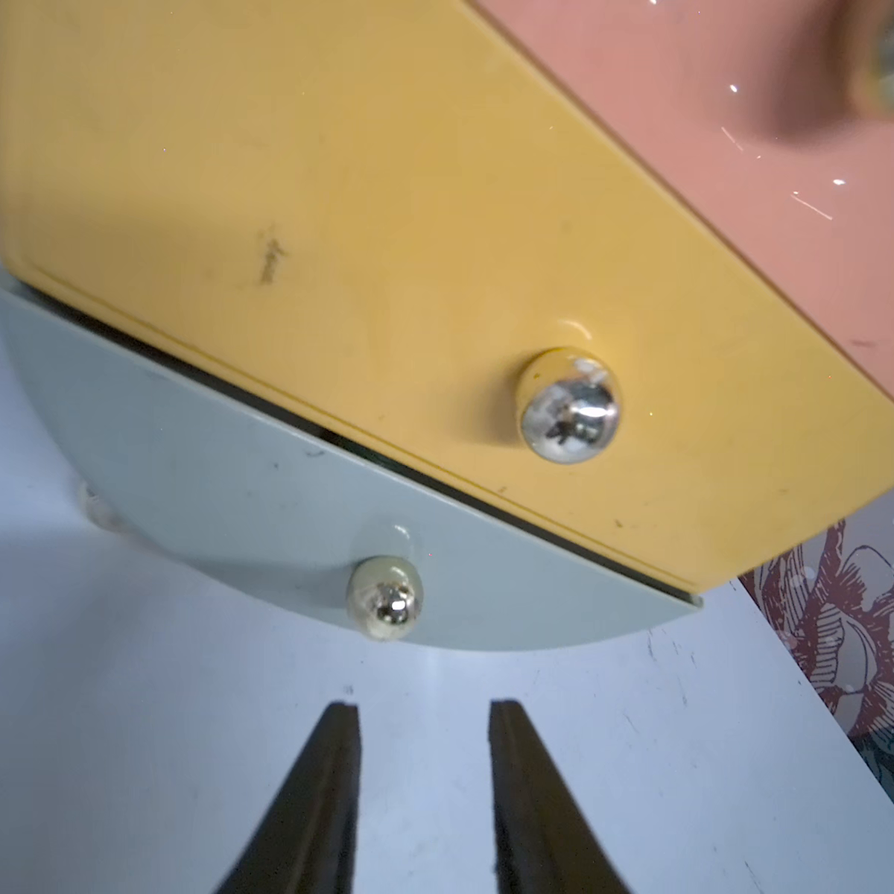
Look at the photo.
Q1. How much further along its pointing direction must the tool tip go to reach the level of the yellow drawer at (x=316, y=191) (inches)? Leave out the unit.
A1. 0.6

Q2. Measure the sideways offset of the yellow drawer from the jaws. Use inches.
A2. 0.6 to the left

Q3. For the tool to point directly at the yellow drawer, does it move up or down in the camera picture?
A3. up

